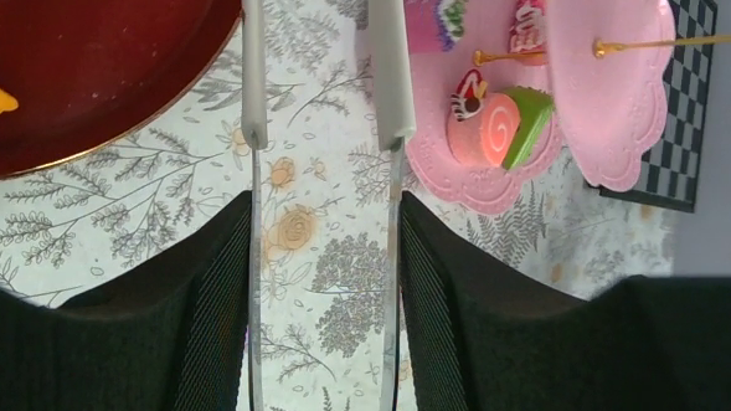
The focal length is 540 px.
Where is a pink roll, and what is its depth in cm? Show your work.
Pixel: (482, 133)
Opposite edges: (484, 106), (484, 165)
Size in pixels = 165 − 106 = 59 px
Physical size ≈ 4.7 cm
Distance from the camera = focal length × physical size ÷ size in pixels = 540 × 4.7 ÷ 59 = 43.0 cm
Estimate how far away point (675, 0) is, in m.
0.69
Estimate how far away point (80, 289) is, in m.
0.27
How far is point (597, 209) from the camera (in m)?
0.62
